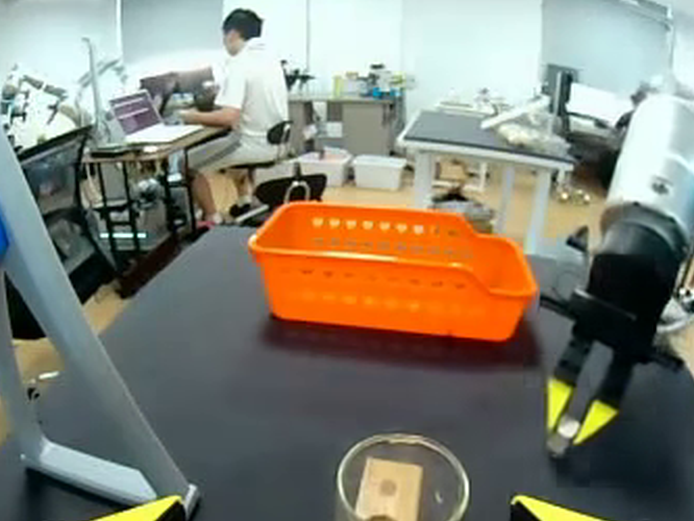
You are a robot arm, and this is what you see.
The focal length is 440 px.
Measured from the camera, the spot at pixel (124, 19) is 5.01 m away.
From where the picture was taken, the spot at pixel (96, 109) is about 2.37 m away.
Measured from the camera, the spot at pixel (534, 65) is 4.49 m away.
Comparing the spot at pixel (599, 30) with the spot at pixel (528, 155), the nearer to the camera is the spot at pixel (528, 155).
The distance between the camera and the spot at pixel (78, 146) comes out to 1.16 m.
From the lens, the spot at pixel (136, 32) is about 5.07 m away.
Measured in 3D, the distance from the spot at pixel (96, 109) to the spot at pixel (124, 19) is 3.95 m.
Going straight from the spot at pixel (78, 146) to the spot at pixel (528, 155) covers 1.58 m.
